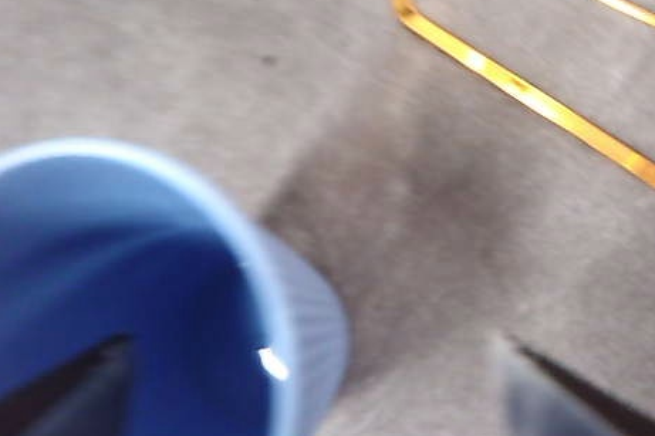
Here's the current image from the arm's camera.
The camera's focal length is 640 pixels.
Question: Gripper aimed at the cup at (73, 313), within 5 centimeters? Reply YES or NO.
Answer: NO

Question: How far does the arm still need to advance before the fingertips are even with the cup at (73, 313)? A rough figure will do. Reply in plain English.
Answer: The approach depth from the fingertips to the cup at (73, 313) is about 2 centimeters.

